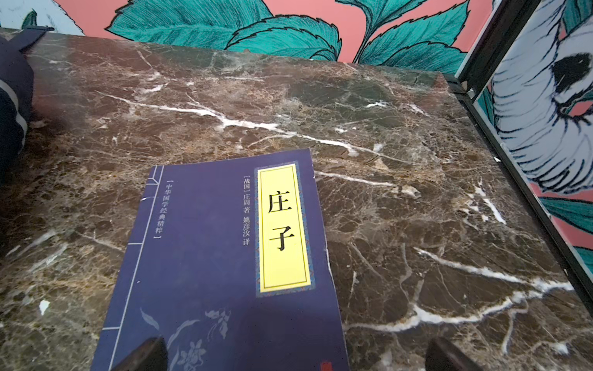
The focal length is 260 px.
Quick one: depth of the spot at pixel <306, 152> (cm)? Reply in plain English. Looking through the camera, the spot at pixel <306, 152> is about 23.4 centimeters away.
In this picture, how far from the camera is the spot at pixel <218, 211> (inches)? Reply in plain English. The z-distance from the camera to the spot at pixel <218, 211> is 7.4 inches.
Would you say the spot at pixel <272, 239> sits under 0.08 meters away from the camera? no
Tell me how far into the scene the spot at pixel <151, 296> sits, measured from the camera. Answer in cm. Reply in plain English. From the lens, the spot at pixel <151, 296> is about 15.1 centimeters away.
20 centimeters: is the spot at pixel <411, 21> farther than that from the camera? yes
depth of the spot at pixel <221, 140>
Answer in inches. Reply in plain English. The distance between the lens and the spot at pixel <221, 140> is 10.0 inches.
